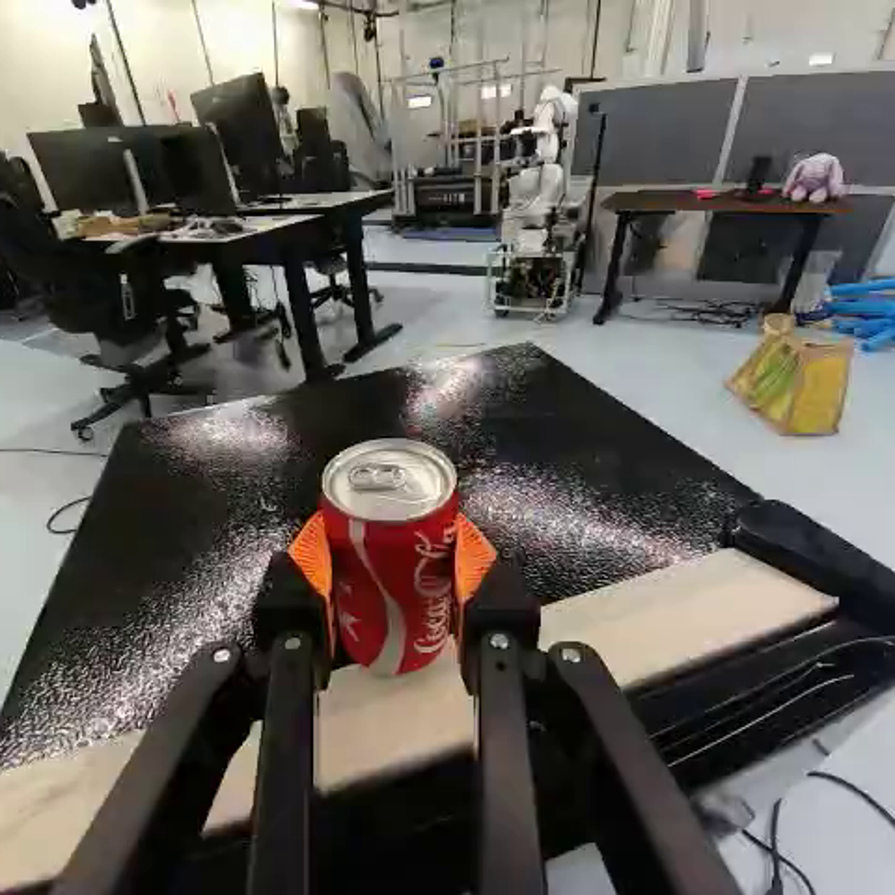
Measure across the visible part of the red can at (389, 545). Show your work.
Actual span: about 11.2 cm
Edge pixels: (389, 439), (389, 674)
Span in the image = 674 - 439 = 235 px
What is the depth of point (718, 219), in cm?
256.2
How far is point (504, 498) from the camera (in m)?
0.32
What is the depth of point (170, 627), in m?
0.27
